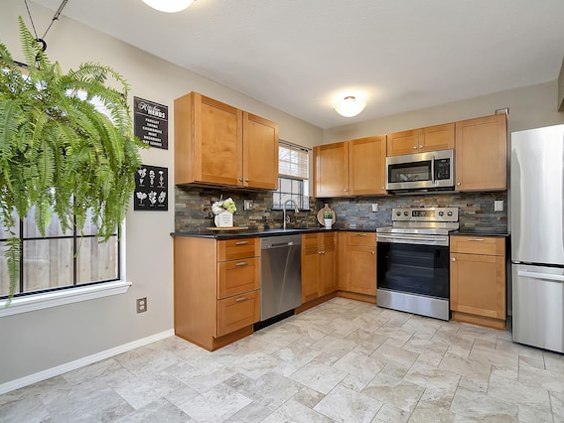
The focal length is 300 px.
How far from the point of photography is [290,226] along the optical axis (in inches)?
166

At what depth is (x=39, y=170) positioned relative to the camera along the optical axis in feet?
2.84

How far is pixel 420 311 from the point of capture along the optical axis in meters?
3.28

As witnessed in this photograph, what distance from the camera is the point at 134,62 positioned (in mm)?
2605

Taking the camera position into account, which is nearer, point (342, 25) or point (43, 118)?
point (43, 118)

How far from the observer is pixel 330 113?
417cm

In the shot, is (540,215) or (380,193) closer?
(540,215)

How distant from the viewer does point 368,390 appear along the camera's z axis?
74.4 inches

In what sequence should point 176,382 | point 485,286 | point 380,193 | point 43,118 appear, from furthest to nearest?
point 380,193 > point 485,286 > point 176,382 > point 43,118

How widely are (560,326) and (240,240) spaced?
2724mm

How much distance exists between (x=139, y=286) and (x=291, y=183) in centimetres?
250

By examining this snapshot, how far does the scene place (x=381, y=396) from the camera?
1.82 meters

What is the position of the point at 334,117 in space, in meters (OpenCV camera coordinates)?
(0.78, -1.39, 4.35)

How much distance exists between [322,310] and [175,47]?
3.10 m

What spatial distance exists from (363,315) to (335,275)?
76cm

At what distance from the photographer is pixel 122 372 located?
7.14 ft

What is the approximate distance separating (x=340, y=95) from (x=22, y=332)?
357cm

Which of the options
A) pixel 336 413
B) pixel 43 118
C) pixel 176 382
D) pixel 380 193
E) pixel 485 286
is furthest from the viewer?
pixel 380 193

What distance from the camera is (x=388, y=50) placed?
8.26 ft

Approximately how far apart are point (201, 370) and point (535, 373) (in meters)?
2.40

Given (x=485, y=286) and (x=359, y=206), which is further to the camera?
(x=359, y=206)

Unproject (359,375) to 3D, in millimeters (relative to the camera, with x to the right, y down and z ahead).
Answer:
(552, 1156, 2064)

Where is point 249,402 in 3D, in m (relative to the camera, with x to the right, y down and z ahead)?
(-0.19, 1.15, 1.80)
